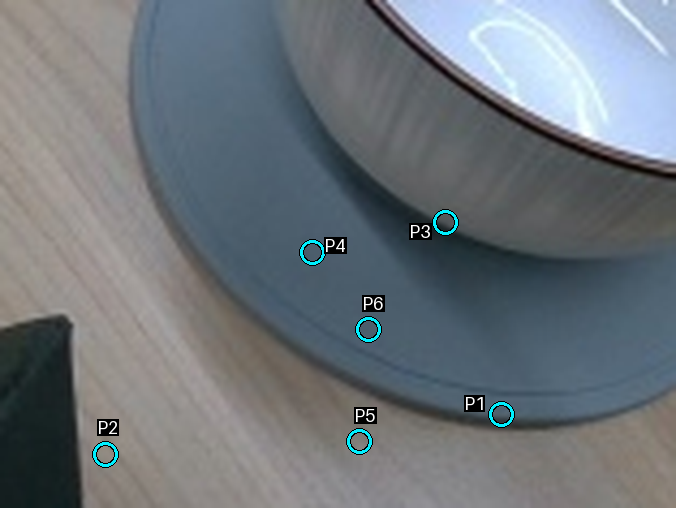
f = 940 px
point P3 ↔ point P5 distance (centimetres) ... 4.6
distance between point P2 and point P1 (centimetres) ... 7.8
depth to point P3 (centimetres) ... 16.8
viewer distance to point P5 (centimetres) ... 18.1
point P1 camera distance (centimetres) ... 18.7
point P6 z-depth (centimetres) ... 18.8
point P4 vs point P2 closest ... point P2
